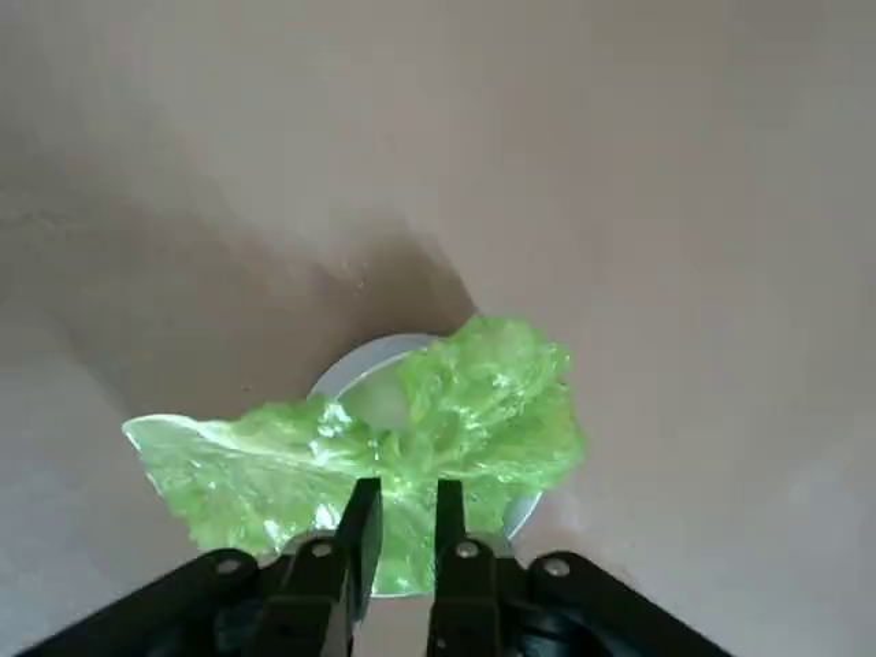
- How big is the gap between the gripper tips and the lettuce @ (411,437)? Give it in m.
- 0.02 m
